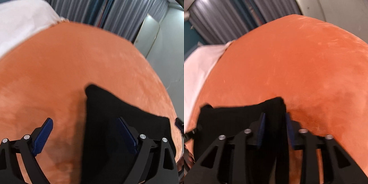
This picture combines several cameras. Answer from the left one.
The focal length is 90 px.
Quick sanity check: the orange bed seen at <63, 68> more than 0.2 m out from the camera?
Yes
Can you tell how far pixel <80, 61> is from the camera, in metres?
Estimated at 0.362 m.
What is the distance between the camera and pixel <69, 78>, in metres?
The depth is 0.279 m.
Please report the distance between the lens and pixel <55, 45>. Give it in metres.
I'd say 0.404 m.
